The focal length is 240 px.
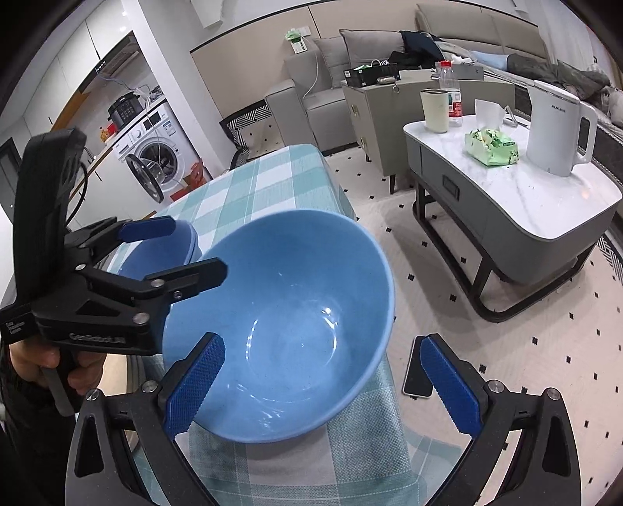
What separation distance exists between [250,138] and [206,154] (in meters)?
0.590

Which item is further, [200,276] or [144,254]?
[144,254]

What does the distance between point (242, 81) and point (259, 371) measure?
220.4cm

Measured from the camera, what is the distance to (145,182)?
4.546 ft

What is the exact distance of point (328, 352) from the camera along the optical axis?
0.578ft

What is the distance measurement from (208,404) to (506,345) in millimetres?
693

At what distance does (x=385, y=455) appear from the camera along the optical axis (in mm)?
130

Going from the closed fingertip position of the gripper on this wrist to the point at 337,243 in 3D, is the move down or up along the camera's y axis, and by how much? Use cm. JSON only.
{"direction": "up", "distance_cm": 5.5}

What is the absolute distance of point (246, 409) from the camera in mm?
134

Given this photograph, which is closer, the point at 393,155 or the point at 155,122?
the point at 393,155

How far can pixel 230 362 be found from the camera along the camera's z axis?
17.3 centimetres

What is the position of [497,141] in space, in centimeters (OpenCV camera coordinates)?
(40.5, -29.7, 38.3)

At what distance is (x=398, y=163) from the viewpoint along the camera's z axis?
0.846 meters

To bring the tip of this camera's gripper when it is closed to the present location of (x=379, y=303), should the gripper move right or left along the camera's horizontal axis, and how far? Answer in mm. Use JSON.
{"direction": "right", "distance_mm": 31}

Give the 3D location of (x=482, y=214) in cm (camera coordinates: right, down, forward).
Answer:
(34.0, -11.7, 41.7)

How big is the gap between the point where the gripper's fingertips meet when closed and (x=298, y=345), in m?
0.066

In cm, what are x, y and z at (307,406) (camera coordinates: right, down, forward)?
(-1.0, 9.2, 14.0)

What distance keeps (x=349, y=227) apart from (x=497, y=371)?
1.994ft

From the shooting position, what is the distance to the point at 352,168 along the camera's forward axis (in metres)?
1.235

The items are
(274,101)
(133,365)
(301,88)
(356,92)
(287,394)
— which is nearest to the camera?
(287,394)

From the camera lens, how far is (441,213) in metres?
0.839

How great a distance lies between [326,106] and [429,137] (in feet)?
2.787

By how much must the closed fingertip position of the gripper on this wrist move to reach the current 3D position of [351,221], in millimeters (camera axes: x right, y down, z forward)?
(18, -68, 26)

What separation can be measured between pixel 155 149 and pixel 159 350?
6.188 ft

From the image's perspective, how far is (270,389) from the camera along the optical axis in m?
0.162

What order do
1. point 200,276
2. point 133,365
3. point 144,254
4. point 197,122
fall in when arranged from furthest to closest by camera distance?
point 197,122 > point 144,254 > point 133,365 > point 200,276

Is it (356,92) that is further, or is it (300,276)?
(356,92)
